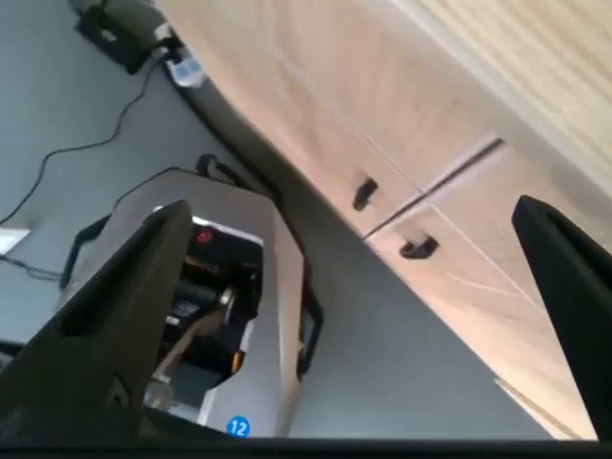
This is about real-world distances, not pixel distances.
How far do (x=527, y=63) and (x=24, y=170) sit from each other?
1219mm

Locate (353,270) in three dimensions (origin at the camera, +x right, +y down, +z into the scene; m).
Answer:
(0.121, 0.103, 1.032)

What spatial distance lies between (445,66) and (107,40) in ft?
3.732

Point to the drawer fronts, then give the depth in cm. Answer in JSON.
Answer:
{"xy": [453, 160], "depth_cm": 19.7}

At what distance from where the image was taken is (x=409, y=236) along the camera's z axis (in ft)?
1.383

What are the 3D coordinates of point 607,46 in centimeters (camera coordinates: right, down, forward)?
(10.5, -6.4, 13.9)

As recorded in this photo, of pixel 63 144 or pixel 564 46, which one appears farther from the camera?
pixel 63 144

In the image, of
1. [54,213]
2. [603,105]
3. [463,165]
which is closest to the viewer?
[603,105]

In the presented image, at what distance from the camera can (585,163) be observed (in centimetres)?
13.9

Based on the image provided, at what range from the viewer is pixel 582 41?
13.9 cm

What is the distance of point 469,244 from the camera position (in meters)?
0.284

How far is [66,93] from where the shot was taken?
1.090 metres

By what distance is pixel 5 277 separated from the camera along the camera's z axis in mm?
1038

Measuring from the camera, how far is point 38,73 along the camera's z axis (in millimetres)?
1093

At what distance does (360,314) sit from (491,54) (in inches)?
36.12

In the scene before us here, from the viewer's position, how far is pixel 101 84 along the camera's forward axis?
1.086 meters

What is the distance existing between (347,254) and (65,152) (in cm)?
76.0

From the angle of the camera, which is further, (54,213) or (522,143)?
(54,213)
